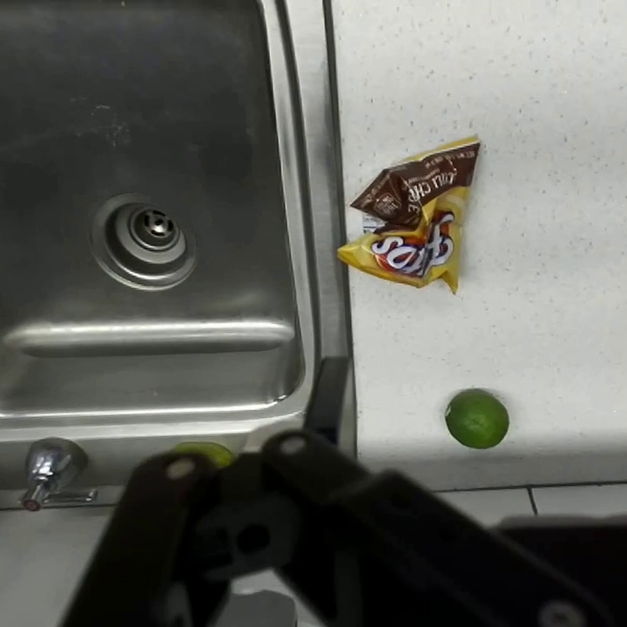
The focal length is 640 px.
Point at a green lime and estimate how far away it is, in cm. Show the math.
Pixel: (477, 418)
Edges: (444, 418), (509, 418)
Apparent size = 509 − 444 = 65 px
Real size ≈ 6.7 cm
Distance = focal length × real size / apparent size = 640 × 6.7 / 65 = 66.0 cm
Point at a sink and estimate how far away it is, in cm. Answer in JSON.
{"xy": [15, 157], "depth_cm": 63.9}
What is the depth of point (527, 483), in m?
0.730
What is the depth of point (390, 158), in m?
0.527
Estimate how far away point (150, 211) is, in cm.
70.4
